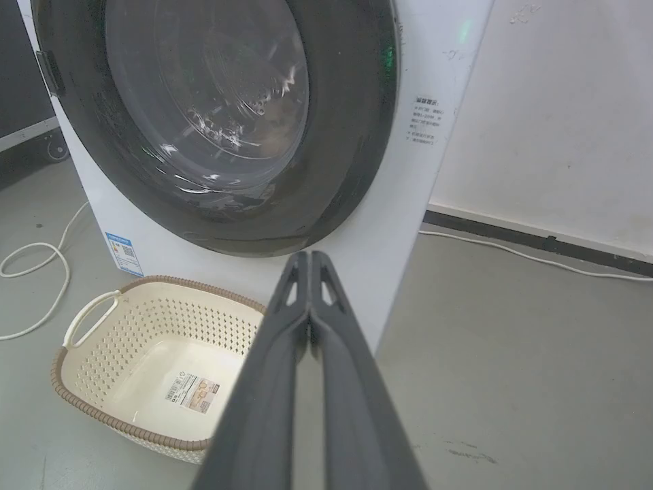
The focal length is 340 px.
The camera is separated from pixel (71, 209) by 95.5 centimetres.
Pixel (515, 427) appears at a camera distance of 59.5 centimetres.
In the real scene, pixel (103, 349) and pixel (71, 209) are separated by 66.2 centimetres, point to point.
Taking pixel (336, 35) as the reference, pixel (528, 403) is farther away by 33.4 centimetres.
